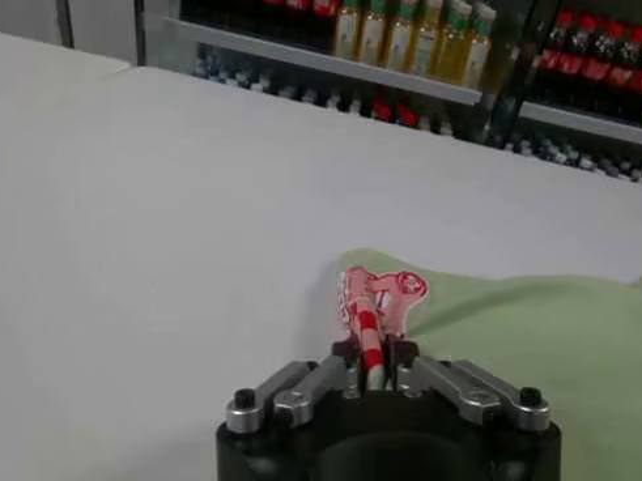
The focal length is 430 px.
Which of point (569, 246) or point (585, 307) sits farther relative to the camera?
point (569, 246)

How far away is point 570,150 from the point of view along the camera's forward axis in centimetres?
133.9

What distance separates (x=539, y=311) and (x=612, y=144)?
4.928 feet

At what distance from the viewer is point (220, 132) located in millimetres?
446

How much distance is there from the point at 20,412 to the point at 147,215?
0.16 metres

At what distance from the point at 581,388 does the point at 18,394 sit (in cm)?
29.3

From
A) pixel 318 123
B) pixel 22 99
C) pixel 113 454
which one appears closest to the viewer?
pixel 113 454

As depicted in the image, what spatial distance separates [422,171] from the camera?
45.7cm

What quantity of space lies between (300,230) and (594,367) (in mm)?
220

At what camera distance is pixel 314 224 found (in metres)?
0.34

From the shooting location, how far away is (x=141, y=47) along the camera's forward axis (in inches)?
45.53

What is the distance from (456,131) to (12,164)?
1256 millimetres

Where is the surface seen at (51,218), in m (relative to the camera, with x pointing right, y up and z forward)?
(-0.176, 0.014, 0.293)

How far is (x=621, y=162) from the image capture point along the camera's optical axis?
139.3cm

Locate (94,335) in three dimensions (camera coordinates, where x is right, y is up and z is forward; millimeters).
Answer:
(-114, -48, 223)

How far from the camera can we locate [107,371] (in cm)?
20.7

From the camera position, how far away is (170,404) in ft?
0.65

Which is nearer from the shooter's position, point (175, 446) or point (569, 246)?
point (175, 446)

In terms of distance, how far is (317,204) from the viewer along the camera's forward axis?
0.36 metres

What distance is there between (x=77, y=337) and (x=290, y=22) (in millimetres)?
1160

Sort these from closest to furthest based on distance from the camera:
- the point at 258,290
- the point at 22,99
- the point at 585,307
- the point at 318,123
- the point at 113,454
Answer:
the point at 113,454 → the point at 258,290 → the point at 585,307 → the point at 22,99 → the point at 318,123

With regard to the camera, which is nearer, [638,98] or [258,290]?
[258,290]

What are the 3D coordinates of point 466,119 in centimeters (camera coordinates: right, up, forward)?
(44.8, 37.2, 130.7)
